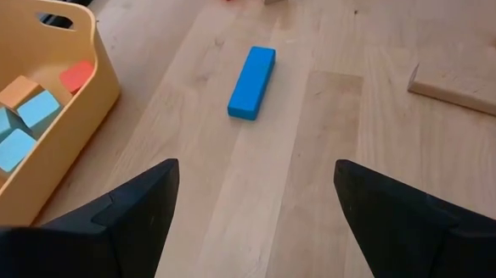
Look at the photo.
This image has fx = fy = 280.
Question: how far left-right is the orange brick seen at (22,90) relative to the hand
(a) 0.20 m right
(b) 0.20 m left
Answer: (b)

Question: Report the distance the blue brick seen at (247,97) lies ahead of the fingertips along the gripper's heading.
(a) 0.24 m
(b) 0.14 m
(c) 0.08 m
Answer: (b)

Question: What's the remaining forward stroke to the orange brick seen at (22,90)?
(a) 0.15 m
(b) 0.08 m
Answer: (a)

